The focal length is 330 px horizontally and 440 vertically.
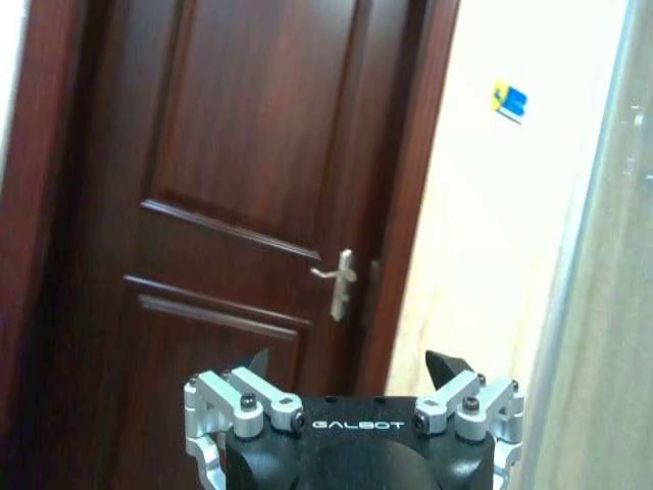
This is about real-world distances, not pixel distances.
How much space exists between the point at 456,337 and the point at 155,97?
93.2 centimetres

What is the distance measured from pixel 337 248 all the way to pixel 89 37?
0.676m

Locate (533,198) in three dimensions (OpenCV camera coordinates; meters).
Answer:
(0.609, -0.107, 1.003)

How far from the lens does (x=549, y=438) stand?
40.20 inches

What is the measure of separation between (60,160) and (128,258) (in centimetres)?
20.7

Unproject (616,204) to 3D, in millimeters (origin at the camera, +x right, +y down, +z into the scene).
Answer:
(856, -91, 995)

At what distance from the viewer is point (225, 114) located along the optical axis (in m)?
0.845

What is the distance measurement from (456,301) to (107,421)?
0.952 meters

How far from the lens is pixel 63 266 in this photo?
744 millimetres

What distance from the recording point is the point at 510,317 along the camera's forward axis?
101.3 cm

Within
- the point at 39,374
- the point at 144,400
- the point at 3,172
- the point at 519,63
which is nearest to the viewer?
the point at 3,172

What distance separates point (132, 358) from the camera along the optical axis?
82.0cm

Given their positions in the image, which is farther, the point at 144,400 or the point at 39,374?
the point at 144,400

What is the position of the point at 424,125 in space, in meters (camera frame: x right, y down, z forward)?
(0.243, -0.237, 0.870)

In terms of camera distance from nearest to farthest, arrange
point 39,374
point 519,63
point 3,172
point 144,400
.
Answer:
1. point 3,172
2. point 39,374
3. point 144,400
4. point 519,63

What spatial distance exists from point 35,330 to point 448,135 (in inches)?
40.74

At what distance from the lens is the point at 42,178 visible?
65.5cm

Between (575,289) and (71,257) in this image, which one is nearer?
(71,257)

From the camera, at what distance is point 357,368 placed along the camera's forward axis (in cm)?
91.1

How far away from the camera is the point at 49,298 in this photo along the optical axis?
717 millimetres

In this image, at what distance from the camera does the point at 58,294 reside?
747 millimetres

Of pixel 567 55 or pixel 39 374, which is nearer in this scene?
pixel 39 374

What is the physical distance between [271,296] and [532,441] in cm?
86.9
